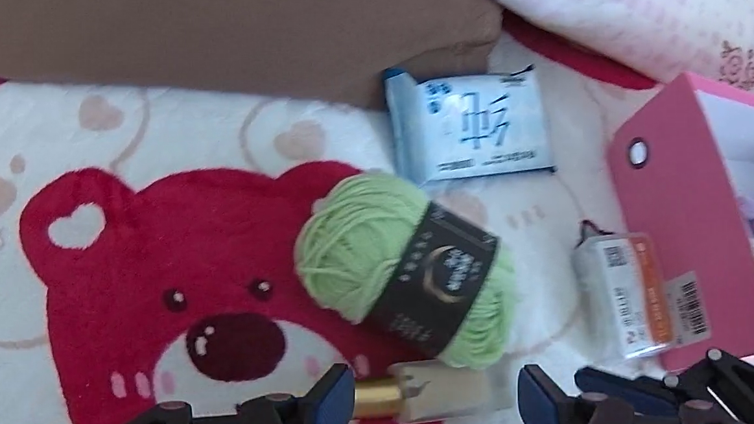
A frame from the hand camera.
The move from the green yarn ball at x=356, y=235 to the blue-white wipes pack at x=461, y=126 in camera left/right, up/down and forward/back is 5.5cm to the right, 7.7cm up and 8.5cm forward.
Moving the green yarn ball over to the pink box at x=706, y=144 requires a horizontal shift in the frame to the right.
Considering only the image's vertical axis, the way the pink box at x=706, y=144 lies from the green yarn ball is up.
